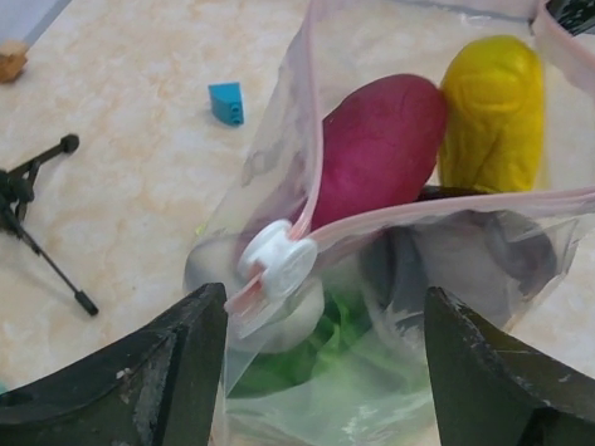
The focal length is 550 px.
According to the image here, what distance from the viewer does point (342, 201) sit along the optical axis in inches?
7.92

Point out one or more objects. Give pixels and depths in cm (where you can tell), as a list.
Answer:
- round white slider (281,260)
- smooth maroon root (381,143): 20.5 cm
- zipper (483,200)

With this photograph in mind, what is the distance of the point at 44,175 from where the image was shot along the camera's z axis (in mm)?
525

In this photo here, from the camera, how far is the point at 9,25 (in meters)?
0.652

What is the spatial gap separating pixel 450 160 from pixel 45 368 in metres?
0.338

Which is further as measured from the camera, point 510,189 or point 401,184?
point 510,189

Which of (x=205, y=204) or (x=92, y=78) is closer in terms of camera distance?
(x=205, y=204)

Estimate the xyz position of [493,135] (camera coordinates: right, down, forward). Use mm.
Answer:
(82, -37, 223)

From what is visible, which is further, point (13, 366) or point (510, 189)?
point (13, 366)

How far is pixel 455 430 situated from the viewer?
0.354 ft

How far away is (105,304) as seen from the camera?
0.445 metres

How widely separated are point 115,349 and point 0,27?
2.197 feet

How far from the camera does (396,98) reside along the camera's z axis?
0.698 feet

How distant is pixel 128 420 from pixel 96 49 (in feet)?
2.101

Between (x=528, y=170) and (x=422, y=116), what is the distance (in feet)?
0.193

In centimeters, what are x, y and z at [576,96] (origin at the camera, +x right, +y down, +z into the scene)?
(10.4, -4.7, 19.7)

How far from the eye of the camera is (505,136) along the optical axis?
222 millimetres

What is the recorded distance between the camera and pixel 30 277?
18.11 inches
